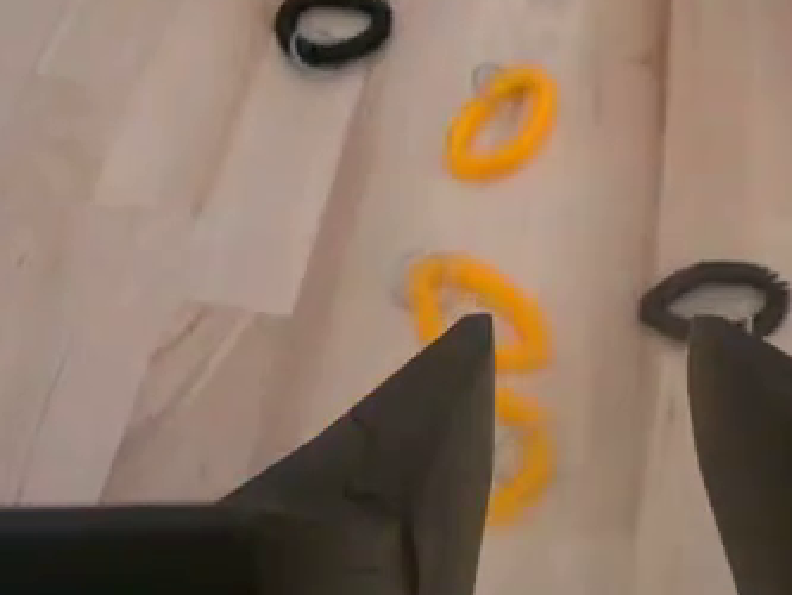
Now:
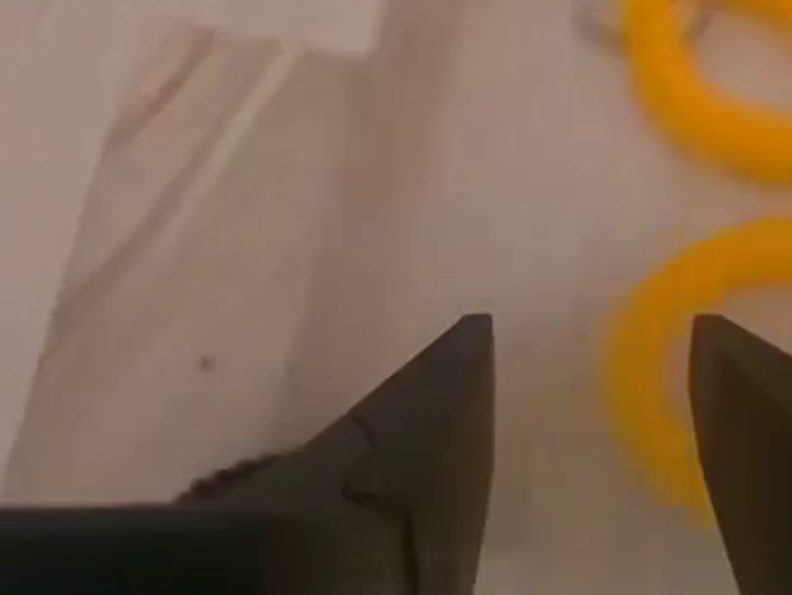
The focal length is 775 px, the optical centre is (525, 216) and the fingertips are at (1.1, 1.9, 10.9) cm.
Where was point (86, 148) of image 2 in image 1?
[139, 362]
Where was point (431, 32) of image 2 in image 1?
[322, 303]
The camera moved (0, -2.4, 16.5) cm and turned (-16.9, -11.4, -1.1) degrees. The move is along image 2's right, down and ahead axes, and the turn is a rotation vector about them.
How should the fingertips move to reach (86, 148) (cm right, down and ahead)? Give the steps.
Same point in image 1: (139, 362)
Lens distortion: small
Corrected for the turn = (139, 362) rotated by (16.9, 11.4, 1.1) degrees = (319, 123)
Shift in x = 319 - 86 = 233 px
Pixels from centre = 319 - 525 = -206 px
Depth = (focal length × move right - pixels from centre × move ahead) / shift = (775 × 0 - (-206) × 16.5) / 233 = (0 - (-3399)) / 233 = 3399 / 233 = 14.6 cm
Right of the camera = (x - centre x) × depth / focal length = (86 - 525) × 14.6 / 775 = -8.3 cm
Down from the camera = (y - centre y) × depth / focal length = (148 - 216) × 14.6 / 775 = -1.3 cm
Offset = (right, down, depth) - fingertips = (-8.3, -1.3, 14.6) - (1.1, 1.9, 10.9) = (-9.4, -3.2, 3.7) cm
If I closed now, would that point be between the fingertips? no
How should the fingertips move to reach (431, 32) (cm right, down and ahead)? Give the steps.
Same point in image 1: (322, 303)
Lens distortion: small
Corrected for the turn = (322, 303) rotated by (16.9, 11.4, 1.1) degrees = (481, 70)
Shift in x = 481 - 431 = 50 px
Pixels from centre = 481 - 525 = -44 px
Depth = (focal length × move right - pixels from centre × move ahead) / shift = (775 × 0 - (-44) × 16.5) / 50 = (0 - (-726)) / 50 = 726 / 50 = 14.5 cm
Right of the camera = (x - centre x) × depth / focal length = (431 - 525) × 14.5 / 775 = -1.8 cm
Down from the camera = (y - centre y) × depth / focal length = (32 - 216) × 14.5 / 775 = -3.4 cm
Offset = (right, down, depth) - fingertips = (-1.8, -3.4, 14.5) - (1.1, 1.9, 10.9) = (-2.9, -5.3, 3.6) cm
If I closed now, would that point be between the fingertips? no
